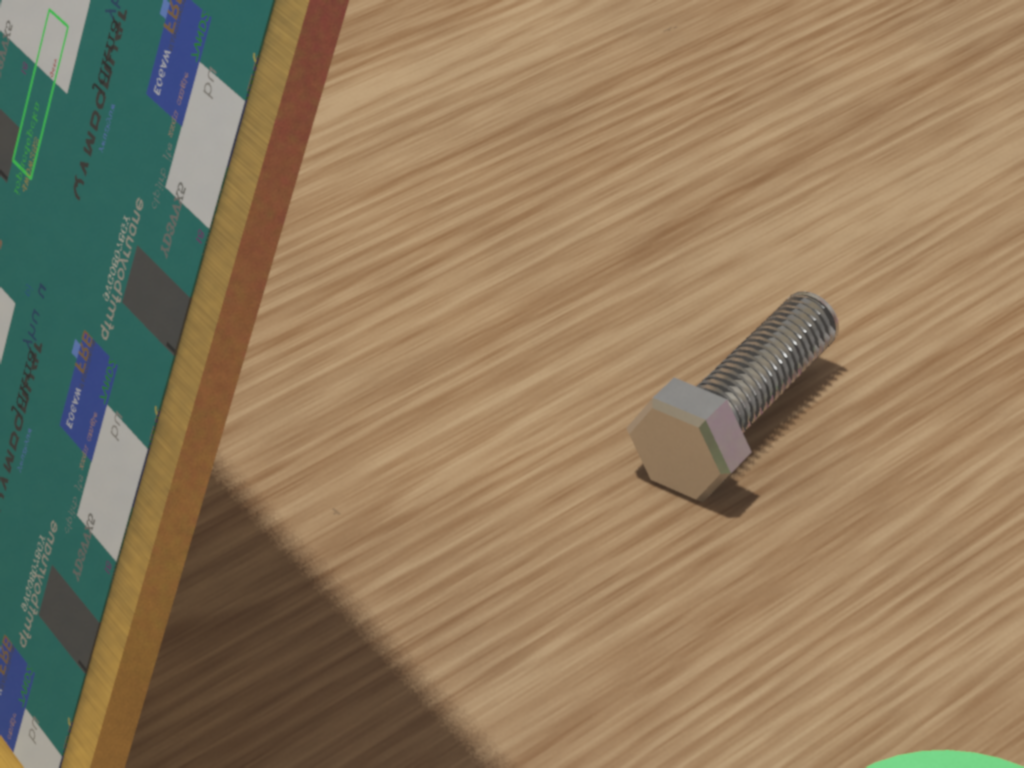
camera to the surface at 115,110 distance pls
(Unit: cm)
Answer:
46.5 centimetres
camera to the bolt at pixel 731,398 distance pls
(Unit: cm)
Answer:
59.3 centimetres
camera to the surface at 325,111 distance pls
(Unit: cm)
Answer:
72.7 centimetres
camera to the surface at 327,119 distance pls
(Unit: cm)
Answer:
72.4 centimetres
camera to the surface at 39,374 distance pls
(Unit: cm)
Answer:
49.1 centimetres
